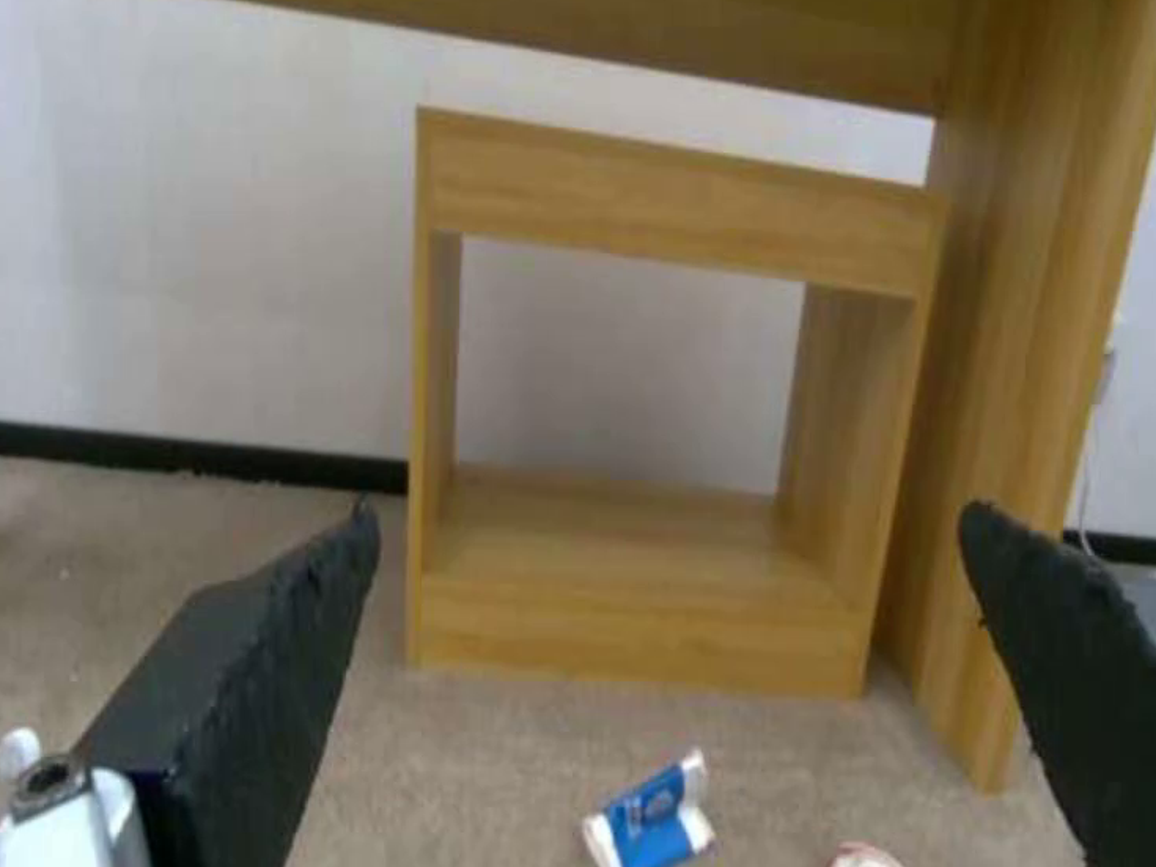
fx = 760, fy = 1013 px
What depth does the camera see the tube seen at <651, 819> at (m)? Around 0.694 meters.
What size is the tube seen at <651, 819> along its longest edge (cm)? Around 11.3 centimeters.
